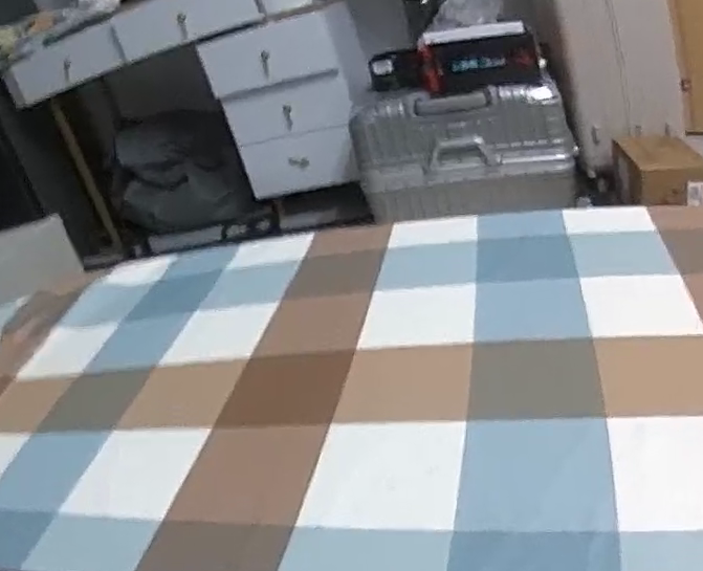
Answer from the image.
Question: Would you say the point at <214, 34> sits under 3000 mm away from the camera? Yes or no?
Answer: Yes

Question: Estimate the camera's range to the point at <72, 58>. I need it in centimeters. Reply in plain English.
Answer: Measured from the camera, the point at <72, 58> is 158.7 cm away.

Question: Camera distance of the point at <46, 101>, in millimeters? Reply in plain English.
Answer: Measured from the camera, the point at <46, 101> is 1827 mm away.

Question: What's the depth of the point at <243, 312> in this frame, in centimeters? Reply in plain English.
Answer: The range from the camera to the point at <243, 312> is 41.5 cm.

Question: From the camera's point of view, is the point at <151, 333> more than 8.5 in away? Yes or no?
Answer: Yes

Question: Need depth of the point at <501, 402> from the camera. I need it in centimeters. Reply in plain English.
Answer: The z-distance from the camera to the point at <501, 402> is 28.1 cm.

